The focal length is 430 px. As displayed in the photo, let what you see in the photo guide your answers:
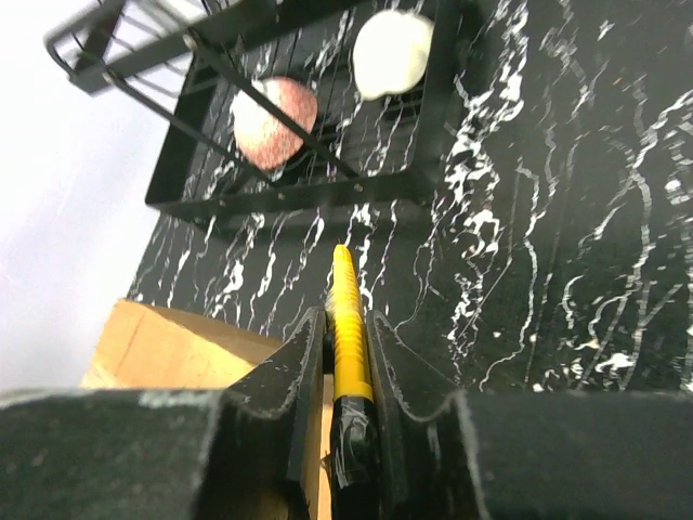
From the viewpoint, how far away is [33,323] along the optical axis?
608mm

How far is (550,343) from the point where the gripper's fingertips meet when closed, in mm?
220

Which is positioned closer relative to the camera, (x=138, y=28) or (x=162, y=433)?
(x=162, y=433)

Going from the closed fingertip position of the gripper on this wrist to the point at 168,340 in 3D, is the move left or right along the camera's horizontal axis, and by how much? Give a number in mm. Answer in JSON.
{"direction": "left", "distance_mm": 113}

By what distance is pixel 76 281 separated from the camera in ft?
2.130

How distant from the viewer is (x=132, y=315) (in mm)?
296

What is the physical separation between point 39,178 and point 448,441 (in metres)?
0.737

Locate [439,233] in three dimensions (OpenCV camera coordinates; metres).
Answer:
(0.081, -0.029, 0.390)

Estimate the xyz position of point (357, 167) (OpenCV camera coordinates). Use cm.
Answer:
(0.8, -10.9, 47.5)

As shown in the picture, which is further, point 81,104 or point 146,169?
point 146,169

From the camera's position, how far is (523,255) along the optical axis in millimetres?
341

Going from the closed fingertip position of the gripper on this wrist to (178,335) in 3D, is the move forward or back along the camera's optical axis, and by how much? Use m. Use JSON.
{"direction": "forward", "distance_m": 0.114}

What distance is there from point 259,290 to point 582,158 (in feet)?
1.156

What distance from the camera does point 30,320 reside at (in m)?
0.607

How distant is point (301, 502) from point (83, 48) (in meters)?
0.375

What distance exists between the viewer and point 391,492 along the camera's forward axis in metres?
0.066

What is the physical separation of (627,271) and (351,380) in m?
0.274

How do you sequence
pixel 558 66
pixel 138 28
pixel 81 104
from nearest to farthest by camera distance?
pixel 558 66 → pixel 81 104 → pixel 138 28

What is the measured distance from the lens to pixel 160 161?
0.594 meters

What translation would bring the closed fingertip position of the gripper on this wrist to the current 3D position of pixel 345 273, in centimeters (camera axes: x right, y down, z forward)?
(0.0, -1.6, 1.2)

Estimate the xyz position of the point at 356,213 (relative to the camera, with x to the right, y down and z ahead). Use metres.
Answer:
(0.006, -0.054, 0.453)

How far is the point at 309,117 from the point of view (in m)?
0.494

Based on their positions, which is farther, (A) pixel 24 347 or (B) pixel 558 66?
(A) pixel 24 347

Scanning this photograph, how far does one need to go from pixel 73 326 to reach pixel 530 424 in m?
0.765

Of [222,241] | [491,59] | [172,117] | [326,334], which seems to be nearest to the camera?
[326,334]

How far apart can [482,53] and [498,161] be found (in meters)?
0.135

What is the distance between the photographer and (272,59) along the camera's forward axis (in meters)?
0.651
